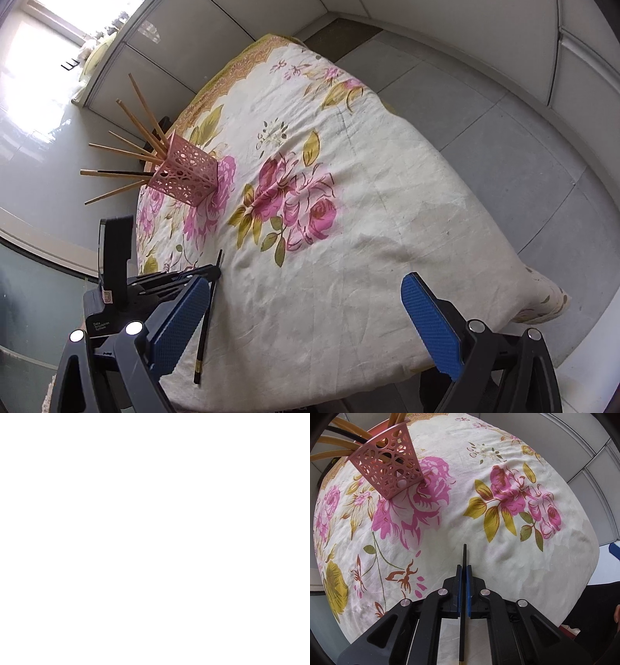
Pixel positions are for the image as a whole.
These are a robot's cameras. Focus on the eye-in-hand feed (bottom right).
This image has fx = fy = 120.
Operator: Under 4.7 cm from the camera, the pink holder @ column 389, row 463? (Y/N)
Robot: N
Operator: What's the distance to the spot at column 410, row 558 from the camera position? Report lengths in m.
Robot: ~0.131 m
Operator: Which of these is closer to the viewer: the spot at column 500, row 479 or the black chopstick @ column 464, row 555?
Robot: The black chopstick @ column 464, row 555
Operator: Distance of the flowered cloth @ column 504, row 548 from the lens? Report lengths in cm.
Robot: ~13.7 cm
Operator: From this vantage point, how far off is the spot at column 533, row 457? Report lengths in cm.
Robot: ~17.9 cm
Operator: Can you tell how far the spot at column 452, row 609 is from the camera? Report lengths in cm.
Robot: ~6.7 cm
